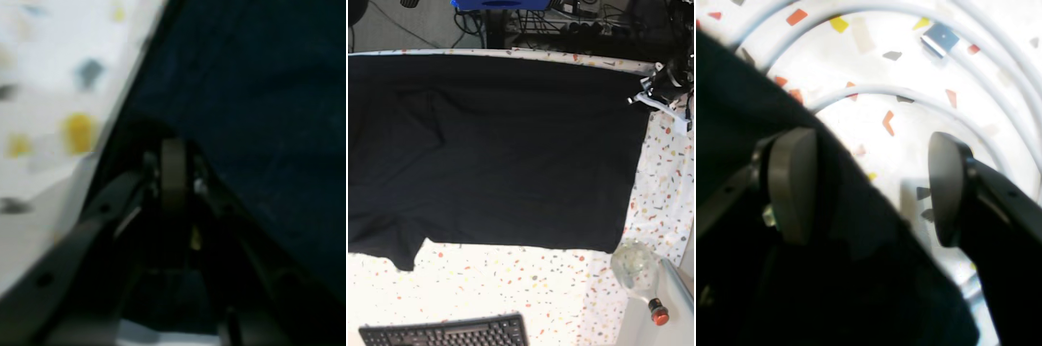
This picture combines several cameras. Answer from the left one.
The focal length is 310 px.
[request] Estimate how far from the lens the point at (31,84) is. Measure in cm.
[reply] 9.7 cm.
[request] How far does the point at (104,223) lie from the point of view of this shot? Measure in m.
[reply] 0.081 m.
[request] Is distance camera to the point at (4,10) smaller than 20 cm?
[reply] Yep.
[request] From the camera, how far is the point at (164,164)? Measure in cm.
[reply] 10.4 cm.
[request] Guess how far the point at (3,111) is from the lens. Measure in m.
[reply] 0.096 m.
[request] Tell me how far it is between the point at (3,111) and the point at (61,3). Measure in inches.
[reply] 1.5 in.
